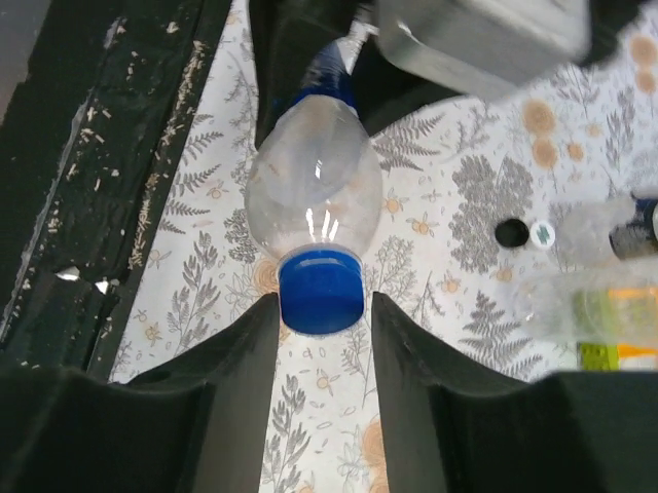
Weighing the black cap at [512, 233] against the blue cap at [321, 285], the one closer to the hand is the blue cap.
Counting only the direction the gripper points, the blue Pepsi label at [327, 77] is ahead of the jaw tips by 11 cm.
The z-distance from the camera to the white cap at [542, 231] is 40 cm.
In this image, the white cap at [542, 231] sits on the gripper's right.
